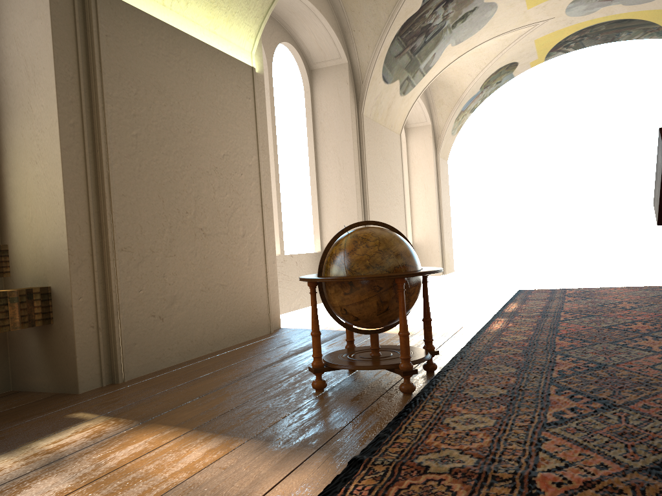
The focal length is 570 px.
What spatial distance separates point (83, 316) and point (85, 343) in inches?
10.0

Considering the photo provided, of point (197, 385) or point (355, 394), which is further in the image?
point (197, 385)

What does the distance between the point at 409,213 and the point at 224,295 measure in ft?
44.0

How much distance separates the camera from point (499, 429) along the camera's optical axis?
140 inches

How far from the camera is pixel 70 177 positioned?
5.44 m

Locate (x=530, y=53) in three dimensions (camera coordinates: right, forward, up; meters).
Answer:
(6.54, 18.78, 6.74)

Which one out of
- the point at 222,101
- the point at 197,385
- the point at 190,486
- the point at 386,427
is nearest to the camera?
the point at 190,486

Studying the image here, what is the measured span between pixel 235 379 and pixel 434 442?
8.76 feet

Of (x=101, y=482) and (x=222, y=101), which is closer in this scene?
(x=101, y=482)

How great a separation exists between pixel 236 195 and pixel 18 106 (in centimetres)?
300

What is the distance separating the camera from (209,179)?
7370mm

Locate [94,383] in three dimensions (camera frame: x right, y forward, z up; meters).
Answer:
(-2.30, 5.58, -1.21)

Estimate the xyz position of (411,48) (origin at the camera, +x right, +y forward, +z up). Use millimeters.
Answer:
(1893, 13479, 4975)

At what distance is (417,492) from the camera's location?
2745 millimetres

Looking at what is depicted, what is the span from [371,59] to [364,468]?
427 inches

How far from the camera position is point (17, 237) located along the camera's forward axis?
563cm

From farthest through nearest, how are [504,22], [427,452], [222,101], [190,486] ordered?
[504,22]
[222,101]
[427,452]
[190,486]

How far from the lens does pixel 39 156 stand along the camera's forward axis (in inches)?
215

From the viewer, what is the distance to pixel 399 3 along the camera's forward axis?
11627 millimetres

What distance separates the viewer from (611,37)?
737 inches

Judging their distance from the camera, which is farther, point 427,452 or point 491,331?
point 491,331

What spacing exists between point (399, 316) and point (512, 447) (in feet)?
5.15

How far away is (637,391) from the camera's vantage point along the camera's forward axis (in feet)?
13.7
